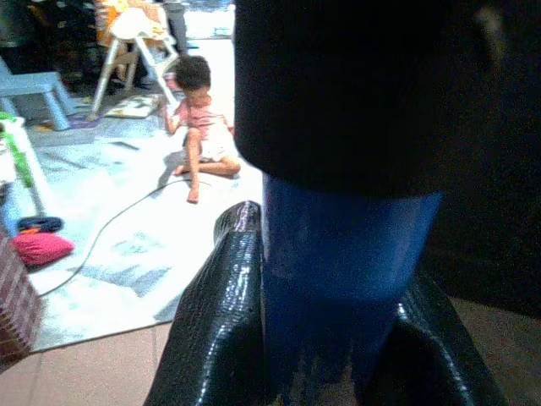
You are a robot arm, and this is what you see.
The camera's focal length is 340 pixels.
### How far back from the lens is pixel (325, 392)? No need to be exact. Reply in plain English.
About 0.06 m from the camera.

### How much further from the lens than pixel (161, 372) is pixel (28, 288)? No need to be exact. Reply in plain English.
Looks like 0.91 m.

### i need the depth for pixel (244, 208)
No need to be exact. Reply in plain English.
About 0.09 m from the camera.

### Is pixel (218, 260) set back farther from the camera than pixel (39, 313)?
No

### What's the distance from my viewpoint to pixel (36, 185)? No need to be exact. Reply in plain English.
Roughly 1.24 m.

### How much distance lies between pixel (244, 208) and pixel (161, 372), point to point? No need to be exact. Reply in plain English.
0.05 m

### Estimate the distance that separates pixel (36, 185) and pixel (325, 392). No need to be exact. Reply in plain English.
Straight line: 1.46 m.

